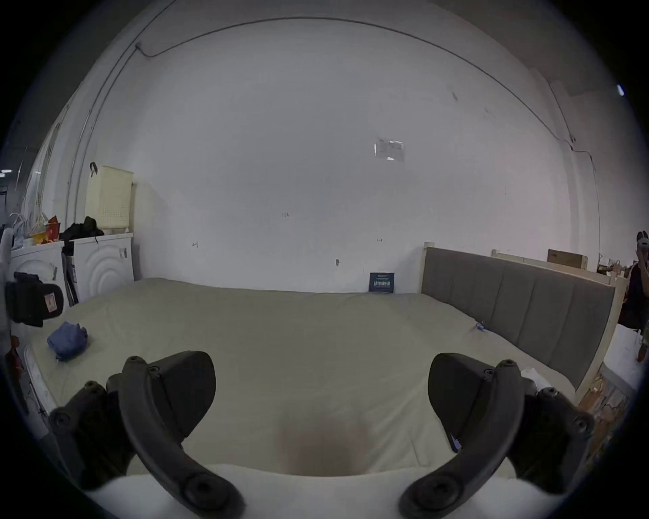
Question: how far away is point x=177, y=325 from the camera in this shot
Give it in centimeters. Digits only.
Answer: 56.1

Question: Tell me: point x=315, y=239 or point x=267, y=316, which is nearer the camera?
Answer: point x=267, y=316

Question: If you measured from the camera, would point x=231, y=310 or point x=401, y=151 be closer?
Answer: point x=231, y=310

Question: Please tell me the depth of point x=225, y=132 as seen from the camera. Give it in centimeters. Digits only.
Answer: 102.9

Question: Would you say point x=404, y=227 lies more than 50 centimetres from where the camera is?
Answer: Yes

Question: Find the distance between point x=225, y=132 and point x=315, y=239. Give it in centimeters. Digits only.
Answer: 99.5

